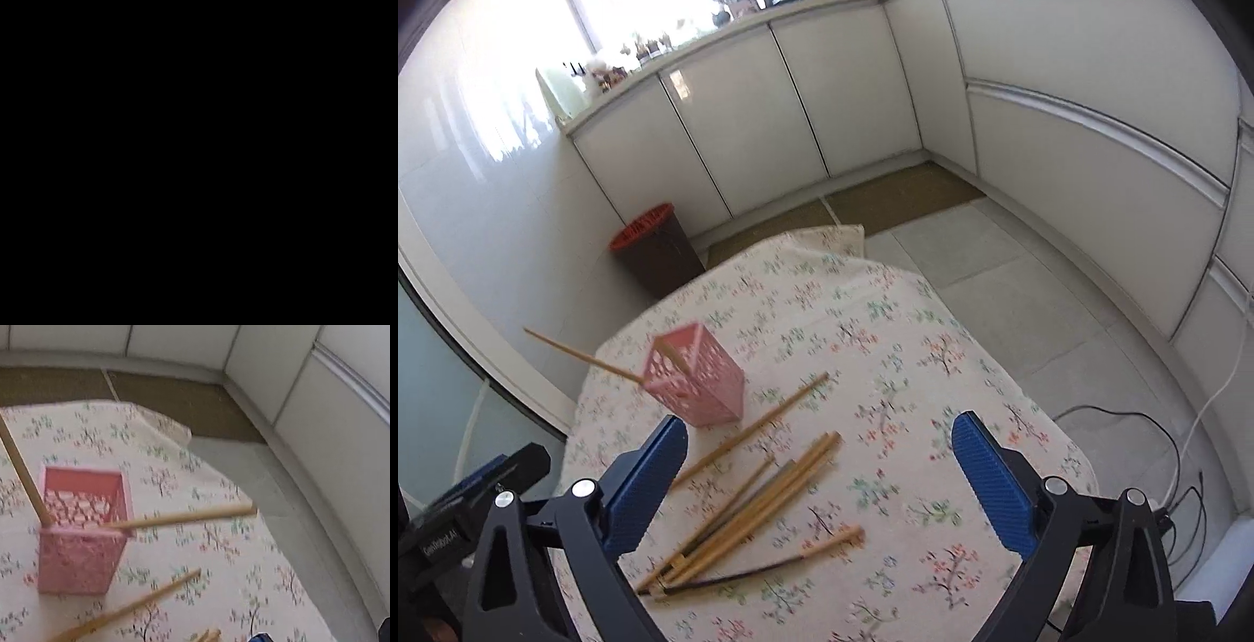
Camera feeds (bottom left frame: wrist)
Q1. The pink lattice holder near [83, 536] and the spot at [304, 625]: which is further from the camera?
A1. The spot at [304, 625].

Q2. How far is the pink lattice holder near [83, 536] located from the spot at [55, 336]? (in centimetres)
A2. 102.6 cm.

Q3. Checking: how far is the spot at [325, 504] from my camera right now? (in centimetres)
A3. 99.0 cm.

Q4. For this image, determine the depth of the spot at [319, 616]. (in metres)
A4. 0.408 m.

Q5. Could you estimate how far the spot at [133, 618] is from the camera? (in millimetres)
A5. 317 mm.

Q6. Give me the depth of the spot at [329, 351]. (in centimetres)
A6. 92.3 cm.

